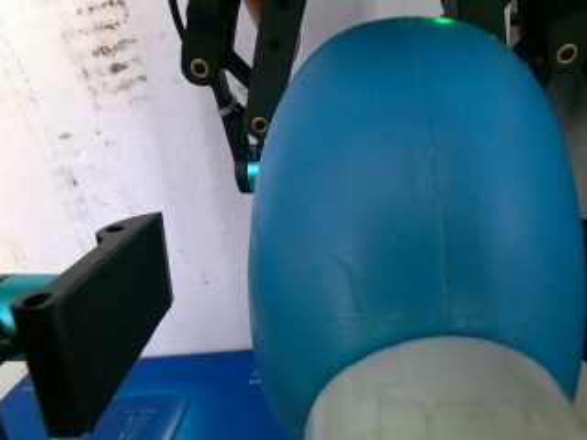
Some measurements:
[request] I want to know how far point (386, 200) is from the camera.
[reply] Approximately 4.7 centimeters.
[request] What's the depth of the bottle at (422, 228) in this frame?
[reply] Estimated at 4.6 centimeters.
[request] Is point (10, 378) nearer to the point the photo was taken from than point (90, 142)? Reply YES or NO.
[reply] NO
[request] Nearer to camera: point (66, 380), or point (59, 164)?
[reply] Point (66, 380), it seems.
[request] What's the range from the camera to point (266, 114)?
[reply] It's 11.9 centimeters away.
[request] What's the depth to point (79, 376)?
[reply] 6.9 centimeters.
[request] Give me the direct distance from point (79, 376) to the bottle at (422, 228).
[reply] ~6.2 centimeters
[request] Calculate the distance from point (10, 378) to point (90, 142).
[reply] Around 22.1 centimeters.
